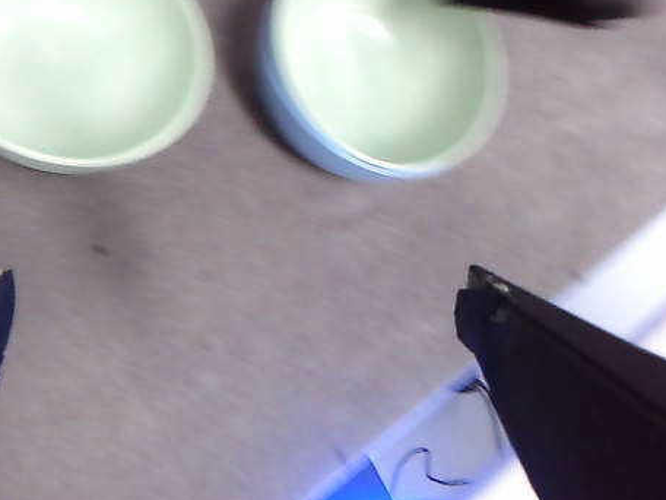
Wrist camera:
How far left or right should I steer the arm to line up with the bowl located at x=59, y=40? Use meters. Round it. Relative to the jaws, the side-to-side position of the bowl located at x=59, y=40 is 0.10 meters to the left.
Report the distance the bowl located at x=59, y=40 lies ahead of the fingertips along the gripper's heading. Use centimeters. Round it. Along where the gripper points, the separation between its tips and the bowl located at x=59, y=40 is 26 centimeters.
